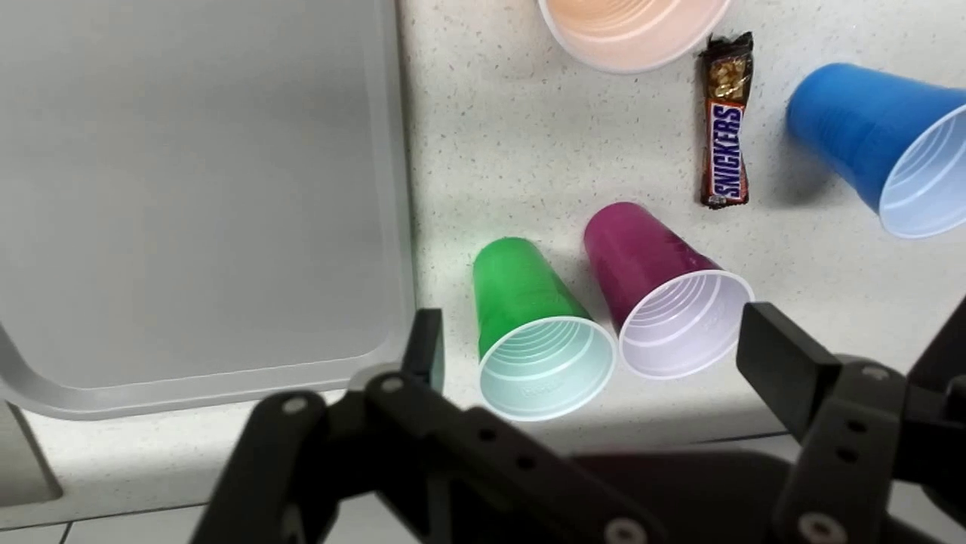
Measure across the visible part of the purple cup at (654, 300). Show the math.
Physical size ~ 12.1 cm
Edges: (586, 252), (728, 353)
Size in the image = sqrt((728 - 586)**2 + (353 - 252)**2) = 174 px
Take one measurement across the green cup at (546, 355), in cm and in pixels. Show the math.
Physical size ~ 11.4 cm
Edges: (541, 255), (550, 418)
Size in the image = sqrt((550 - 541)**2 + (418 - 255)**2) = 163 px
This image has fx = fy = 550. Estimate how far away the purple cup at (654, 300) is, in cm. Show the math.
Distance from the camera = focal length * physical size / size in the image = 550 * 12.1 / 174 = 38.2 cm
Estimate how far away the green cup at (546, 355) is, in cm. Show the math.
Distance from the camera = focal length * physical size / size in the image = 550 * 11.4 / 163 = 38.5 cm
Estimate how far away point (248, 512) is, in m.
0.079
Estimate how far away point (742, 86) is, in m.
0.368
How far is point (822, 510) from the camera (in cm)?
7.1
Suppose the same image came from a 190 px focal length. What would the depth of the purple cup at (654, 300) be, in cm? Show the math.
Distance from the camera = focal length * physical size / size in the image = 190 * 12.1 / 174 = 13.2 cm
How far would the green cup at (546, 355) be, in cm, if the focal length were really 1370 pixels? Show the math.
Distance from the camera = focal length * physical size / size in the image = 1370 * 11.4 / 163 = 95.8 cm
